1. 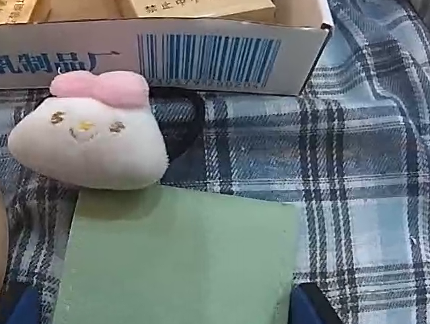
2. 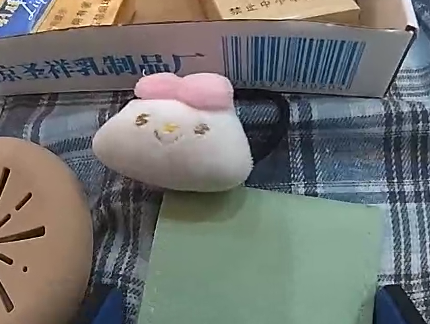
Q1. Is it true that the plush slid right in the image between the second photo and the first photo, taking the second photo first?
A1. No

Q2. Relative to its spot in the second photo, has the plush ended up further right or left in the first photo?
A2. Left

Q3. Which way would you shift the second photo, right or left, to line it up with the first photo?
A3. Left

